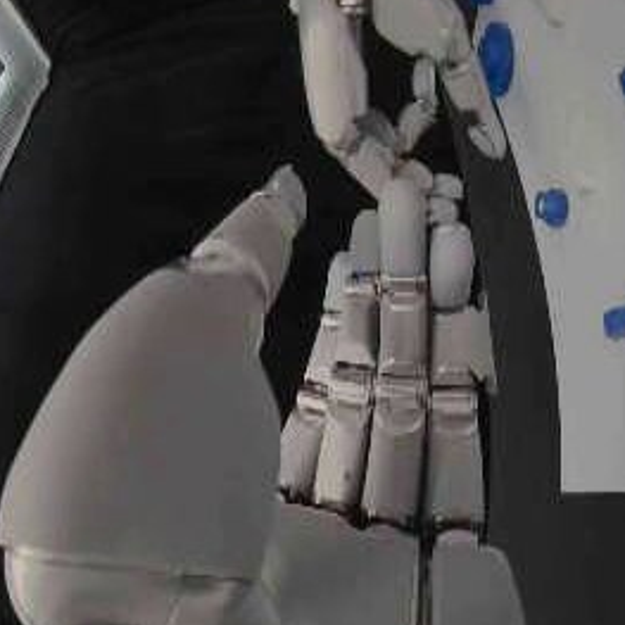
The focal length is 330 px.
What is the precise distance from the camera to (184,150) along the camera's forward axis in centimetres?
85.6

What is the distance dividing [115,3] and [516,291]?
5.958 ft

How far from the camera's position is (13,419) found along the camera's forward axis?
0.647m

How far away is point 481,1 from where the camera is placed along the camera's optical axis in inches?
11.03

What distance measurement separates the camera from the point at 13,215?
0.917 m

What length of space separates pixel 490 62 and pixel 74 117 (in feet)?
4.881

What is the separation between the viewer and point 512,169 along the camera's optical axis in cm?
29.3

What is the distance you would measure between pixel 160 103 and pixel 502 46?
1.063 metres

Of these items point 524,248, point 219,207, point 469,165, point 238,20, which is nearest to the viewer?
point 524,248

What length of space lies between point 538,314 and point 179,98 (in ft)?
3.595

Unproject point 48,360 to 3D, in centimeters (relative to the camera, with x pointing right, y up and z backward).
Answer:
(-71.9, -10.8, -69.5)

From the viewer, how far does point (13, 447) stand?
0.619m

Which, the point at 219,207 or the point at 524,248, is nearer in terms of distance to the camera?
the point at 524,248

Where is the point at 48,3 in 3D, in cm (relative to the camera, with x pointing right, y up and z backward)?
(-127.0, 130.8, -99.4)

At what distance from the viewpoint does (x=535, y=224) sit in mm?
244

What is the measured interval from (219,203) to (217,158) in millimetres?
133

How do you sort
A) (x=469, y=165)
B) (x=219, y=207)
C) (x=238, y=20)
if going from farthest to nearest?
(x=238, y=20), (x=219, y=207), (x=469, y=165)

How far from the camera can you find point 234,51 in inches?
38.60

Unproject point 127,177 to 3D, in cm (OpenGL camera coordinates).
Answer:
(-56.1, 34.3, -86.0)

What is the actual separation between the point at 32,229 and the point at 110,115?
0.462 meters

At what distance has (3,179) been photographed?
1.023 meters

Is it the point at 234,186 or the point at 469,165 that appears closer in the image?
the point at 469,165

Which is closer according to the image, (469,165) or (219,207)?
(469,165)
